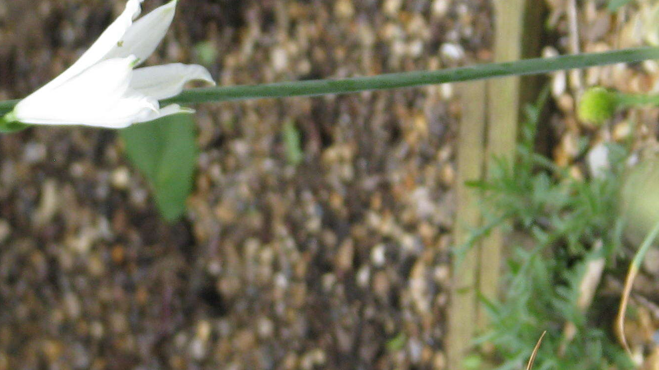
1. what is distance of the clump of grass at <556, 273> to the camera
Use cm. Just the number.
71.3
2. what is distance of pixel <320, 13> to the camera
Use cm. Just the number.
90.2
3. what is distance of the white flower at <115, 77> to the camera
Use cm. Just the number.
42.0
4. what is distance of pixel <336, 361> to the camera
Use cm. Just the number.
89.2
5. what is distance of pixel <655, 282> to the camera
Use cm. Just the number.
68.8
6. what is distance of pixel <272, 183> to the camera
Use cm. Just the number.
93.0
